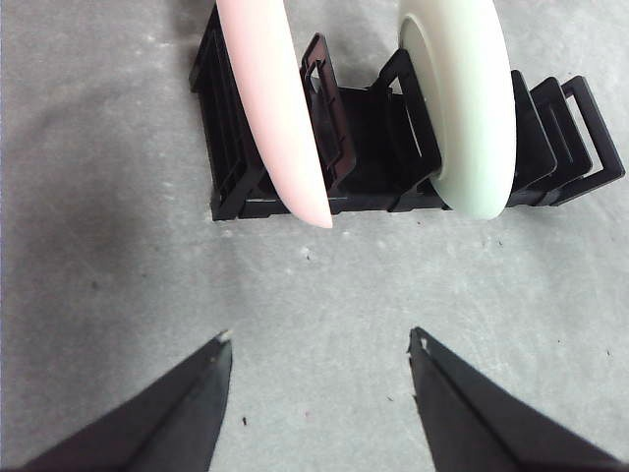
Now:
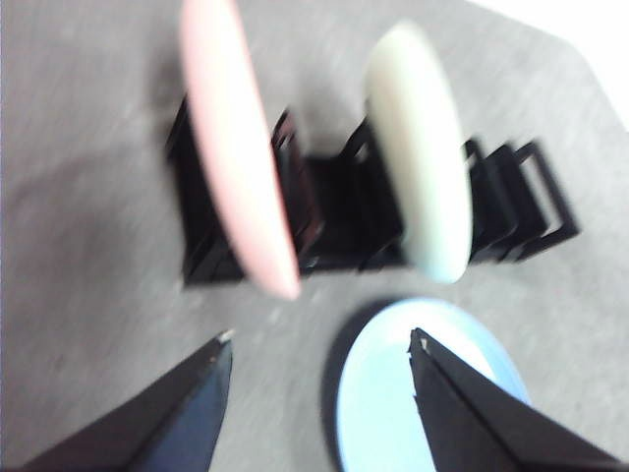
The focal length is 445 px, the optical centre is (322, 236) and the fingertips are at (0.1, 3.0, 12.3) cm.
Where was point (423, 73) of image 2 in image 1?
out of view
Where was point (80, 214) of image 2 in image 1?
[107, 143]
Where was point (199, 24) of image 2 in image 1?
out of view
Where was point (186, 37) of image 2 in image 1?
out of view
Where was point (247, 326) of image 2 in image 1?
[278, 258]
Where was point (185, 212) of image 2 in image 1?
[212, 142]
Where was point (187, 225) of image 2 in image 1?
[215, 156]
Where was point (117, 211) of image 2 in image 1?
[144, 141]
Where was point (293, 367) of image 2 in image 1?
[323, 300]
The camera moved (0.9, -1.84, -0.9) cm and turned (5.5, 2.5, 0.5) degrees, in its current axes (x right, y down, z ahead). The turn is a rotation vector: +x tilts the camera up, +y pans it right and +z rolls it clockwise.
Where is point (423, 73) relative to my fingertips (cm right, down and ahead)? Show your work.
In image 1: out of view, so can't triangulate
Depth by eye ≈ 27.7 cm
Right of the camera = (x - centre x) * depth / focal length = (423 - 322) * 27.7 / 445 = 6.3 cm
Down from the camera = (y - centre y) * depth / focal length = (73 - 236) * 27.7 / 445 = -10.1 cm
From the fingertips = (right, down, depth) - fingertips = (6.3, -10.1, 27.7) - (0.1, 3.0, 12.3) = (6.2, -13.1, 15.4) cm
If I closed now, would that point be between the fingertips? no
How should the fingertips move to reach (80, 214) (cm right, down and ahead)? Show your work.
In image 1: (107, 143)
Lens distortion: small
With the camera's turn undone = (107, 143) rotated by (-5.5, -2.5, -0.5) degrees = (85, 187)
Shift in y = 187 - 214 = -27 px
Pixels from centre = 187 - 236 = -49 px
Depth = (focal length * move down - pixels from centre * move ahead) / shift = (445 * (-1.84) - (-49) * (-0.9)) / (-27) = (-818.8 - 44.1) / (-27) = -862.9 / (-27) = 32.0 cm
Right of the camera ≈ -17.2 cm
Down from the camera ≈ -1.6 cm
From the fingertips = (right, down, depth) - fingertips = (-17.2, -1.6, 32.0) - (0.1, 3.0, 12.3) = (-17.3, -4.6, 19.7) cm
If I closed now, would that point be between the fingertips? no
